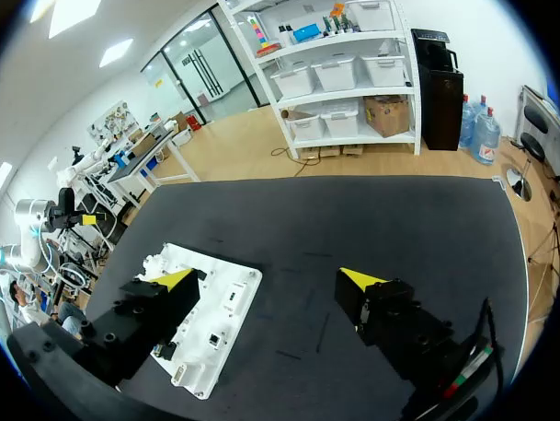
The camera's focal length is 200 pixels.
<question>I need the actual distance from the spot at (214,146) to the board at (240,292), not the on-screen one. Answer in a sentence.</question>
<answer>The real-world distance between the spot at (214,146) and the board at (240,292) is approximately 2.711 m.</answer>
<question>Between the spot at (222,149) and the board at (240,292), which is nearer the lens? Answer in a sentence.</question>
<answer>Weighing the board at (240,292) against the spot at (222,149) for camera distance, the nearer is the board at (240,292).</answer>
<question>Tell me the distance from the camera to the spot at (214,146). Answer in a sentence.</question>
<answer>From where the picture was taken, the spot at (214,146) is about 2.610 m away.</answer>
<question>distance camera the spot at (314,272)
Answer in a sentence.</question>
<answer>In this image, the depth of the spot at (314,272) is roughly 0.278 m.</answer>
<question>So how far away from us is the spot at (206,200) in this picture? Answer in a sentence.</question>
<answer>From the look of it, the spot at (206,200) is 0.511 m from the camera.</answer>
